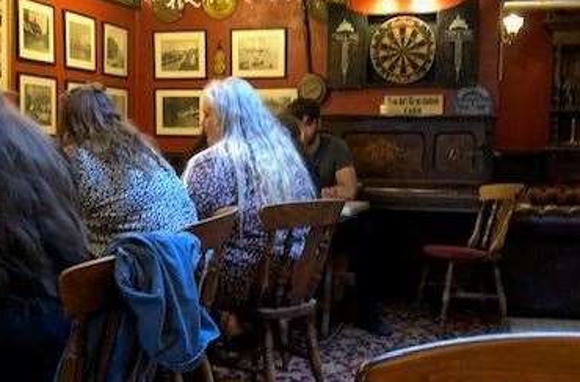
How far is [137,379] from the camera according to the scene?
6.87ft

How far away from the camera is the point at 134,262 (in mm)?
1943

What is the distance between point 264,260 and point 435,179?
12.8 ft

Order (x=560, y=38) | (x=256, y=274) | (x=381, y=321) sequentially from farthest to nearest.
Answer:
(x=560, y=38) → (x=381, y=321) → (x=256, y=274)

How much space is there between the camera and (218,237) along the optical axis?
2626 millimetres

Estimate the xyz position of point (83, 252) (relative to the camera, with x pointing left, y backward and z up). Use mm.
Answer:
(478, -1958, -143)

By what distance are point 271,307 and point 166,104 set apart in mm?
5332

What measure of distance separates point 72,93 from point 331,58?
535 centimetres

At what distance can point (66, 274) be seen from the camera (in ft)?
5.55

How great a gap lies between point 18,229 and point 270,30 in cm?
677

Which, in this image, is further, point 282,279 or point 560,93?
point 560,93

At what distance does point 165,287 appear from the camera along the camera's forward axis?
6.60ft

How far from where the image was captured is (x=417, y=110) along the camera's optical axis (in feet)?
26.1

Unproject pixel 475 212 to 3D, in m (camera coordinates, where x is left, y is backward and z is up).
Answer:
(-1.37, -6.38, -0.16)

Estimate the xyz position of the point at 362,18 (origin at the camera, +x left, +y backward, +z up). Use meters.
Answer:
(-0.68, -8.07, 1.61)

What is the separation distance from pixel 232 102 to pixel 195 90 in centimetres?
491

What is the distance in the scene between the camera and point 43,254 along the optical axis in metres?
1.81

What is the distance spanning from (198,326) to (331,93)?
6.14m

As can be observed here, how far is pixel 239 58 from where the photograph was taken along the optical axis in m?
8.38

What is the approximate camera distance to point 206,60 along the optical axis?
8458 mm

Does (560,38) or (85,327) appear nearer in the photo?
(85,327)

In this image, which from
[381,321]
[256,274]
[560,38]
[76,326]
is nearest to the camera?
[76,326]

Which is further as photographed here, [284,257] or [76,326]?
[284,257]
